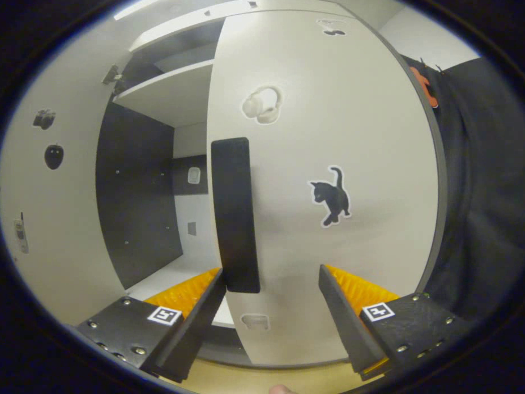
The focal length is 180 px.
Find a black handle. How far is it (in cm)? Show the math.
Position in the image: (235, 212)
Edges: (214, 218), (253, 215)
Apparent size = √((253 − 214)² + (218 − 215)²) = 39 px
Actual size ≈ 3.0 cm
Depth = focal length × actual size / apparent size = 180 × 3.0 / 39 = 13.8 cm
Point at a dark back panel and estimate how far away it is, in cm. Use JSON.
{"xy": [139, 201], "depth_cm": 33.6}
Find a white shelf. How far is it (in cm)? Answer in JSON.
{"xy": [167, 93], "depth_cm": 27.9}
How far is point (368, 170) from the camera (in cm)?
15.5
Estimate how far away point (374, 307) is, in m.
0.065
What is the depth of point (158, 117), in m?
0.385
